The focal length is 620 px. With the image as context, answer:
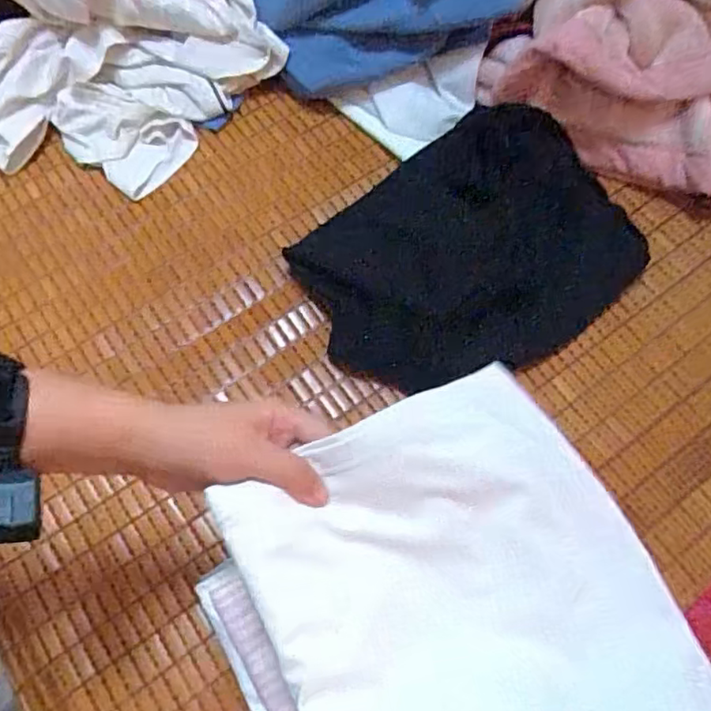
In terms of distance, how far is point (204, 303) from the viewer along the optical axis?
2.231 ft

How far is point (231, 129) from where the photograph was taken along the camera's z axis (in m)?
0.772

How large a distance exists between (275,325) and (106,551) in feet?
0.905

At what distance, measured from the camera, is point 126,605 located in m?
0.563

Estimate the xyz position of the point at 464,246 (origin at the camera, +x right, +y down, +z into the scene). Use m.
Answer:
(0.116, -0.116, 0.662)

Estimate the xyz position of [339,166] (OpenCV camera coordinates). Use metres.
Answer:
(-0.020, -0.231, 0.759)

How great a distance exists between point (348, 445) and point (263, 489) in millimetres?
54

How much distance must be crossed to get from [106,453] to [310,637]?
0.150 m

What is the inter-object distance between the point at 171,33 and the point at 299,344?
41.3 centimetres

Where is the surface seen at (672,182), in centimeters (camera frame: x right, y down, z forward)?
(37.1, -20.2, 72.7)

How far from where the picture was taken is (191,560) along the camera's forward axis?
0.579m

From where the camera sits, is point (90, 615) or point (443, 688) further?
point (90, 615)

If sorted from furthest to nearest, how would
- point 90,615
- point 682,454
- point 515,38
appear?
1. point 515,38
2. point 682,454
3. point 90,615

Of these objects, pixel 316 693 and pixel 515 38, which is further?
pixel 515 38

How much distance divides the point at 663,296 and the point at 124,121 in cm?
65.6

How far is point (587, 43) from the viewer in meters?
0.678

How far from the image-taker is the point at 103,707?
0.527 metres

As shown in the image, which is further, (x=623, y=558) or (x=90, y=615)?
(x=90, y=615)

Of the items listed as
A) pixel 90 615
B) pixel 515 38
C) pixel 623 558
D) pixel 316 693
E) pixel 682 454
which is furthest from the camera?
pixel 515 38

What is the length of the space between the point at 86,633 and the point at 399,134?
631 mm

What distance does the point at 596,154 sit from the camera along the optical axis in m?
0.741

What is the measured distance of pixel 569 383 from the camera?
65.6 cm

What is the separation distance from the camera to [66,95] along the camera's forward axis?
2.383 feet
